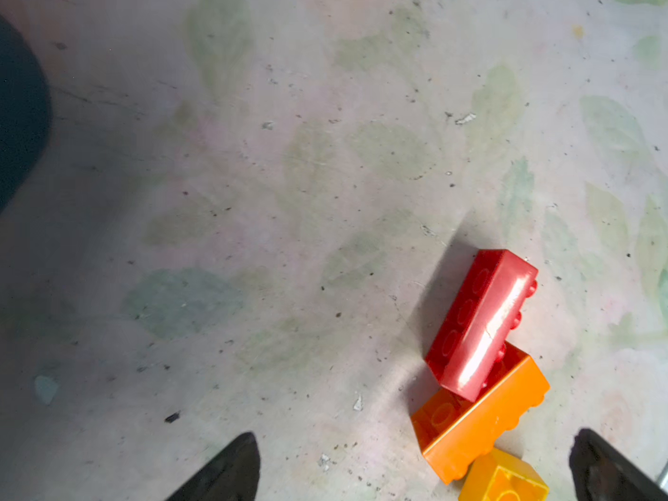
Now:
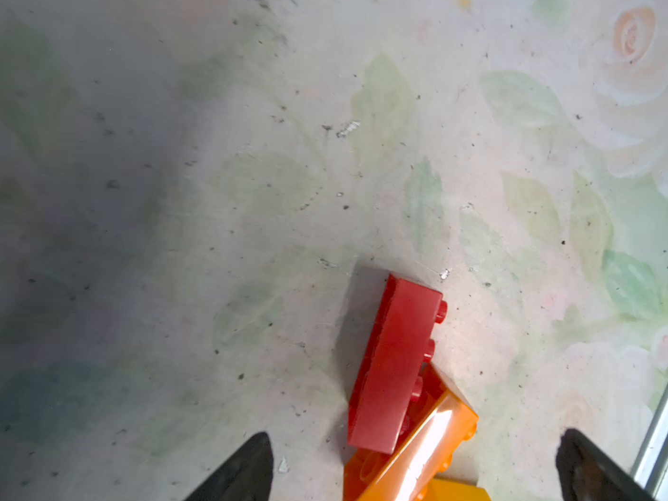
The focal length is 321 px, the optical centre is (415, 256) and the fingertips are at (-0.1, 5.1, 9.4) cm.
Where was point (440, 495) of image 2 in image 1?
[496, 456]
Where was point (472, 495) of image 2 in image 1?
[522, 464]
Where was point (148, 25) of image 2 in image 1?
[322, 1]
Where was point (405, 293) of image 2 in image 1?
[508, 263]
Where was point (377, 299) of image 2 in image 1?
[464, 271]
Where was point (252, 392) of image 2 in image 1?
[345, 331]
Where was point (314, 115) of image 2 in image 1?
[440, 102]
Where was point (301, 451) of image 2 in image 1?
[376, 394]
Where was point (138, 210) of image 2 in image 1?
[283, 151]
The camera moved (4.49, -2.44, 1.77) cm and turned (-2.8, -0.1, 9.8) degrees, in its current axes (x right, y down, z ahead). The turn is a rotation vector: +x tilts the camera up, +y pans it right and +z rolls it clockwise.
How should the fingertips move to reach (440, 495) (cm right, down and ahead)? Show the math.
Match in image 1: (496, 456)
Lens distortion: small
With the camera's turn undone = (496, 456) rotated by (2.8, 0.1, -9.8) degrees = (525, 419)
Disparity in x = 525 − 440 = 85 px
Pixels from centre = 525 − 415 = 110 px
Depth = (focal length × move right − pixels from centre × move ahead) ÷ disparity = (321 × 4.49 − 110 × 1.77) ÷ 85 = (1441.29 − 194.7) ÷ 85 = 1246.59 ÷ 85 = 14.7 cm
Right of the camera ≈ 1.2 cm
Down from the camera ≈ 10.2 cm
Offset = (right, down, depth) − fingertips = (1.2, 10.2, 14.7) − (-0.1, 5.1, 9.4) = (1.3, 5.1, 5.3) cm
If I closed now, would that point be between the fingertips? no
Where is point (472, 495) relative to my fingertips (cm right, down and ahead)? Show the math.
Match in image 1: (522, 464)
Lens distortion: small
With the camera's turn undone = (522, 464) rotated by (2.8, 0.1, -9.8) degrees = (551, 422)
Disparity in x = 551 − 472 = 79 px
Pixels from centre = 551 − 415 = 136 px
Depth = (focal length × move right − pixels from centre × move ahead) ÷ disparity = (321 × 4.49 − 136 × 1.77) ÷ 79 = (1441.29 − 240.72) ÷ 79 = 1200.57 ÷ 79 = 15.2 cm
Right of the camera ≈ 2.8 cm
Down from the camera ≈ 10.5 cm
Offset = (right, down, depth) − fingertips = (2.8, 10.5, 15.2) − (-0.1, 5.1, 9.4) = (2.9, 5.4, 5.8) cm
If I closed now, would that point be between the fingertips? no
